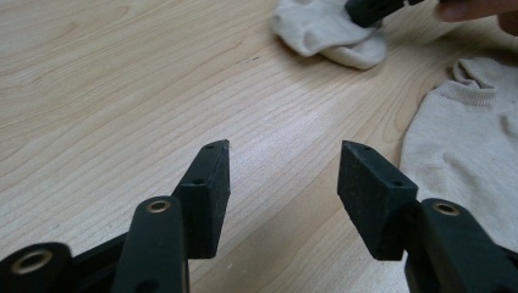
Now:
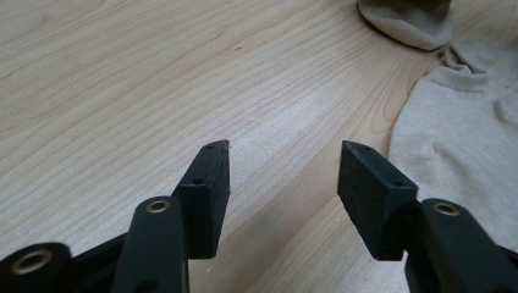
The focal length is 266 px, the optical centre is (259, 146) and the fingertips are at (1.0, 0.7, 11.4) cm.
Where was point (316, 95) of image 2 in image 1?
[330, 105]
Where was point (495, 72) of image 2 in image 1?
[502, 88]
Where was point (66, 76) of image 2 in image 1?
[94, 79]
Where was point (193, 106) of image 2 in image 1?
[214, 112]
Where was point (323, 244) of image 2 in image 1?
[338, 246]
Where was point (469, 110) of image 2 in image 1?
[477, 123]
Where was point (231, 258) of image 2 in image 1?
[250, 257]
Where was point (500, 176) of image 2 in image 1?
[507, 187]
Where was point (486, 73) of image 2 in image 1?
[494, 88]
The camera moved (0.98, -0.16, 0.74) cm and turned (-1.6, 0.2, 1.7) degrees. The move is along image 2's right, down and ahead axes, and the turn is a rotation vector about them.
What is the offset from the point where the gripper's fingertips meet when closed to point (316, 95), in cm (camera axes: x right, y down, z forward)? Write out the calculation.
Match in image 1: (330, 105)
Lens distortion: small
With the camera's turn undone = (330, 105) rotated by (1.6, -0.2, -1.7) degrees = (328, 95)
Shift in x = 328 - 316 = 12 px
Pixels from centre = 328 - 259 = 69 px
Depth = (focal length * move right - pixels from centre * move ahead) / shift = (266 * 0.98 - 69 * 0.74) / 12 = (260.68 - 51.06) / 12 = 209.62 / 12 = 17.5 cm
Right of the camera = (x - centre x) * depth / focal length = (316 - 259) * 17.5 / 266 = 3.8 cm
Down from the camera = (y - centre y) * depth / focal length = (95 - 146) * 17.5 / 266 = -3.4 cm
Offset = (right, down, depth) - fingertips = (3.8, -3.4, 17.5) - (1.0, 0.7, 11.4) = (2.8, -4.1, 6.1) cm
Would the fingertips close on that exact spot? no
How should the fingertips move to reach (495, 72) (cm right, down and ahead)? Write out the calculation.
Match in image 1: (502, 88)
Lens distortion: small
With the camera's turn undone = (502, 88) rotated by (1.6, -0.2, -1.7) degrees = (500, 73)
Shift in x = 500 - 495 = 5 px, too small to triangulate
Depth by eye: about 17.9 cm
Right of the camera: about 16.1 cm
Down from the camera: about -5.0 cm
Offset = (right, down, depth) - fingertips = (16.1, -5.0, 17.9) - (1.0, 0.7, 11.4) = (15.1, -5.7, 6.5) cm
Would the fingertips close on that exact spot? no
